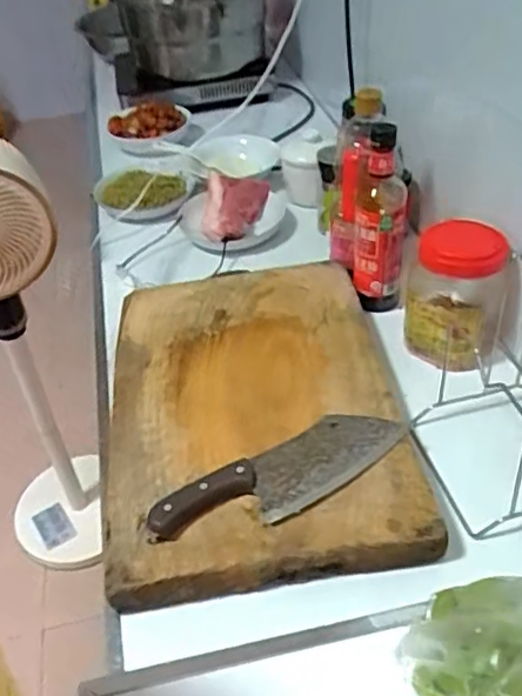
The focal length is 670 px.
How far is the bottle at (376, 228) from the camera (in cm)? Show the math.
Edges: (385, 121), (373, 312)
True span ≈ 24.0 cm
Span in pixels = sqrt((385 - 373)^2 + (312 - 121)^2) = 191 px
Distance = focal length * true span / span in pixels = 670 * 24.0 / 191 = 84.2 cm
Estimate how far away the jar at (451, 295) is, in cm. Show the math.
Edges: (475, 220), (440, 369)
True span ≈ 18.1 cm
Span in pixels = sqrt((475 - 440)^2 + (369 - 220)^2) = 153 px
Distance = focal length * true span / span in pixels = 670 * 18.1 / 153 = 79.3 cm
